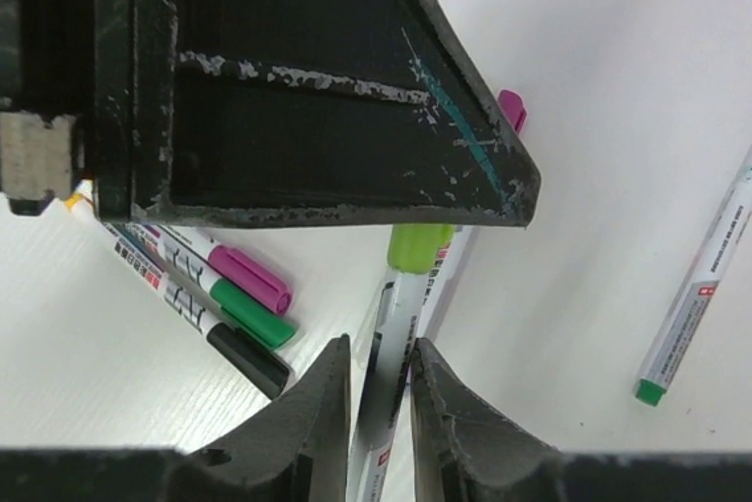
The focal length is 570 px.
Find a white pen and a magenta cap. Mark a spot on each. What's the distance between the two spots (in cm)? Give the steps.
White pen: at (724, 233), depth ~ 23.6 cm
Magenta cap: at (229, 262), depth ~ 25.2 cm
Gap in the image plane ~ 20.9 cm
Depth gap = 25.2 - 23.6 = 1.6 cm
Straight-line distance = sqrt(gap in the image plane**2 + depth gap**2) = sqrt(20.9**2 + 1.6**2) = 21.0 cm
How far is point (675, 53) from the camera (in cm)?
25.2
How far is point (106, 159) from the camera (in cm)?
7.8
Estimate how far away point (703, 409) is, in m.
0.227
